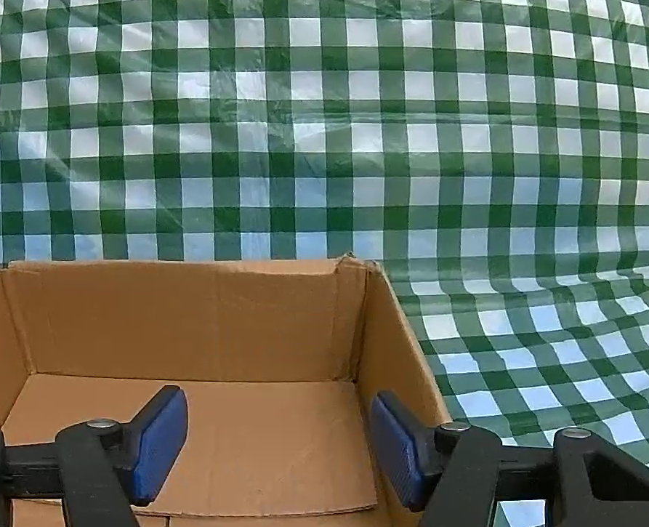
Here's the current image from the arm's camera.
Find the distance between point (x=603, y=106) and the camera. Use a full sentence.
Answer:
The camera depth at point (x=603, y=106) is 572 mm.
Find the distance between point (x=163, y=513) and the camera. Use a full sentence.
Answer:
The camera depth at point (x=163, y=513) is 291 mm.
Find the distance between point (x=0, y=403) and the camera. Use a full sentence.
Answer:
The camera depth at point (x=0, y=403) is 334 mm.
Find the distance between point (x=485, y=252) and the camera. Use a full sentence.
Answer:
The camera depth at point (x=485, y=252) is 596 mm.
